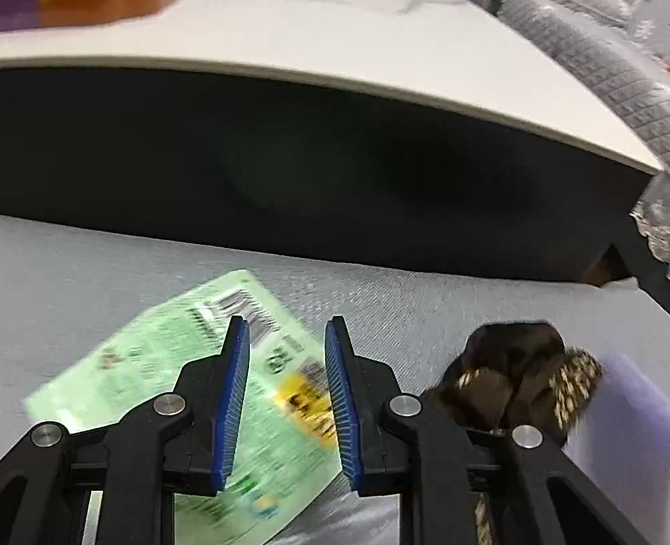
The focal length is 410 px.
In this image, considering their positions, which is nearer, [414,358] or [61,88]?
[61,88]

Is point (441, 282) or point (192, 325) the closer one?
point (192, 325)

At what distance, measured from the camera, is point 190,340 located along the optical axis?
0.156 metres

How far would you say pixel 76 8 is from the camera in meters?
0.135

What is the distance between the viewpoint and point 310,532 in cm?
12.8

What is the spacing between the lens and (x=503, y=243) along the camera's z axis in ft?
0.696

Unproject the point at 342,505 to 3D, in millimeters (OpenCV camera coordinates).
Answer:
(5, 89, 138)

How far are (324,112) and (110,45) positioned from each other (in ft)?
0.319

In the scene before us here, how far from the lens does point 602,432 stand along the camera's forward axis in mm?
176

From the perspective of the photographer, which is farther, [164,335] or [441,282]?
[441,282]

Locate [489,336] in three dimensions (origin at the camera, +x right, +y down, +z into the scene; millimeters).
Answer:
(67, 29, 168)

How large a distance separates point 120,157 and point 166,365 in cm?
9.6

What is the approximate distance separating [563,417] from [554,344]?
0.052m

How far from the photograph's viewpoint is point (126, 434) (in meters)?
0.067

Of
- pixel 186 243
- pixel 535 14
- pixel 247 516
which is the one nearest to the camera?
pixel 247 516

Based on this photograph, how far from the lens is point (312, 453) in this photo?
0.470ft

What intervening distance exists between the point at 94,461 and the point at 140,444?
1.3 cm

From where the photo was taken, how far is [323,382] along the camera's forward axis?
16.0 cm

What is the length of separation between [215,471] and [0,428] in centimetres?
12.6

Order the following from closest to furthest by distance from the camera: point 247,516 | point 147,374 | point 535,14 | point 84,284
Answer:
point 247,516 → point 147,374 → point 84,284 → point 535,14

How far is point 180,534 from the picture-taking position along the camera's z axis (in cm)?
11.3

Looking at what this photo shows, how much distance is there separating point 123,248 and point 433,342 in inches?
6.43

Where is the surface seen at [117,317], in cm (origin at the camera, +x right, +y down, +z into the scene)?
(-9.7, 2.2, 16.5)
